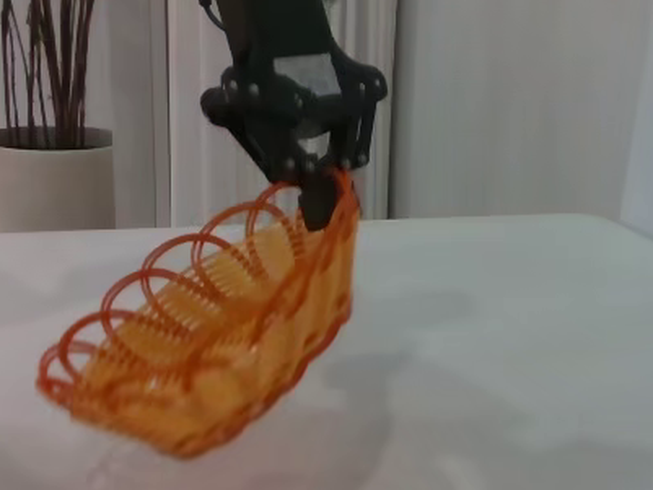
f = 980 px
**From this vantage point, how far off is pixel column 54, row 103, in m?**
Approximately 2.467 meters

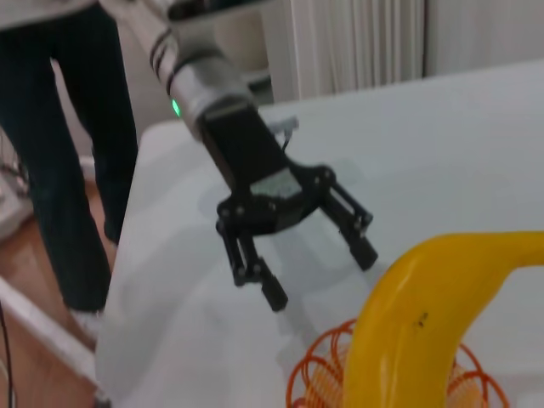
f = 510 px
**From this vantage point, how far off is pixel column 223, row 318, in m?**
Approximately 0.417 meters

